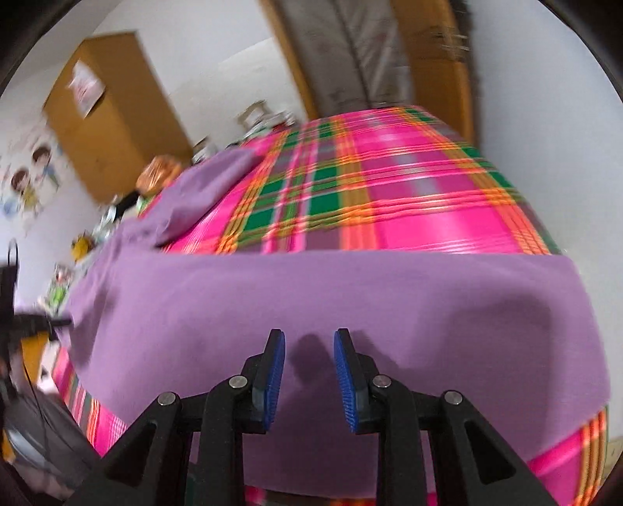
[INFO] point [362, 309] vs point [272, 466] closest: Point [272, 466].
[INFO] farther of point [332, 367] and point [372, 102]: Point [372, 102].
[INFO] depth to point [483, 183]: 194 millimeters.
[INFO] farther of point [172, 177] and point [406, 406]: Point [172, 177].
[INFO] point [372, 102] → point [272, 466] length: 2085 millimeters.
